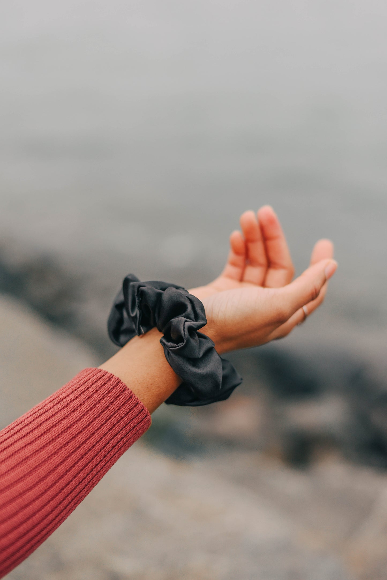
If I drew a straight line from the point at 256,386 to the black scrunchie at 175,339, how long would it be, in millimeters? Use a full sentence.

Measured point to point, the point at 256,386 and the black scrunchie at 175,339 are 156 mm apart.

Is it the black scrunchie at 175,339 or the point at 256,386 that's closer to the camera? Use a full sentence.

Of the black scrunchie at 175,339 and the point at 256,386, the one in front from the camera's view is the black scrunchie at 175,339.

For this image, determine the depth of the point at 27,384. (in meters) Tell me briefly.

The depth of the point at 27,384 is 0.405 m.

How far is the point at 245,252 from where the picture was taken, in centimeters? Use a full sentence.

Seen from the camera, the point at 245,252 lies at a depth of 40.6 cm.

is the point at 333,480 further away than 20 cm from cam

yes

